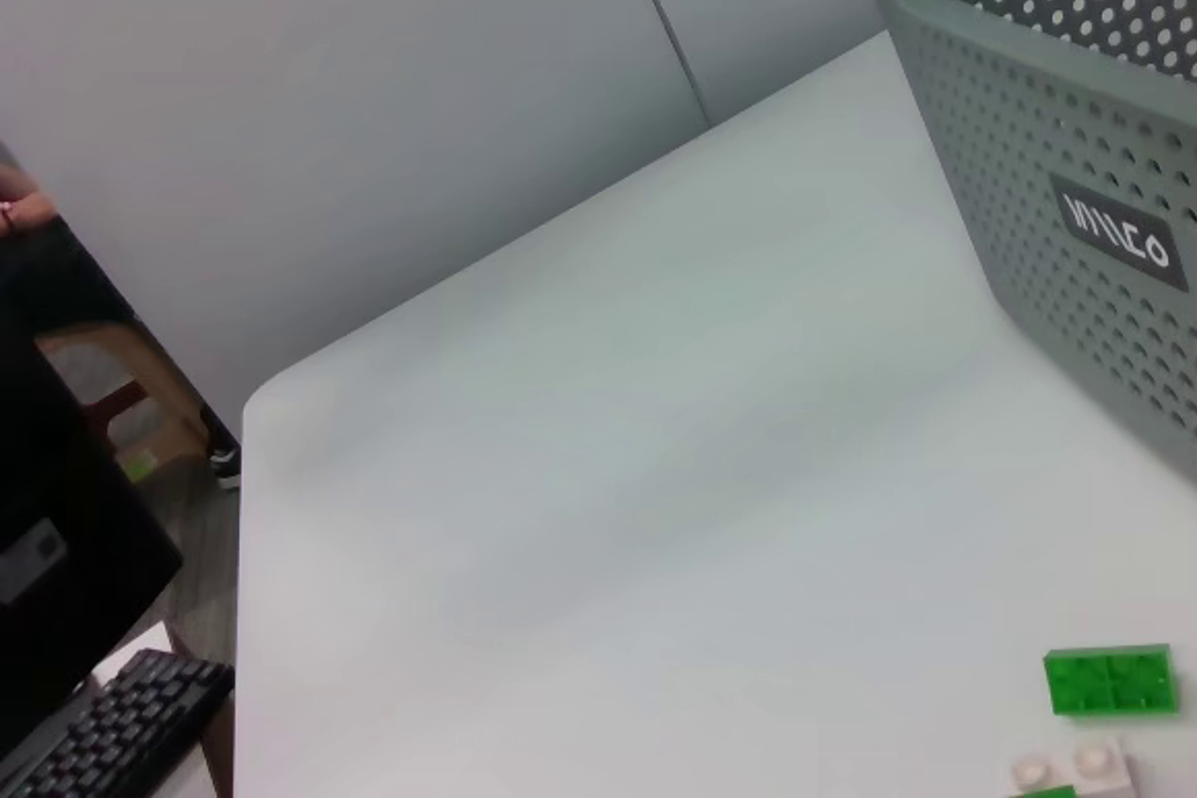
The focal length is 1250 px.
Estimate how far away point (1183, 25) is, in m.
0.52
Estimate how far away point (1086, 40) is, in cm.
51.4
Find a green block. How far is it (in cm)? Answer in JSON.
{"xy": [1113, 679], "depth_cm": 33.8}
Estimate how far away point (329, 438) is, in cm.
67.0
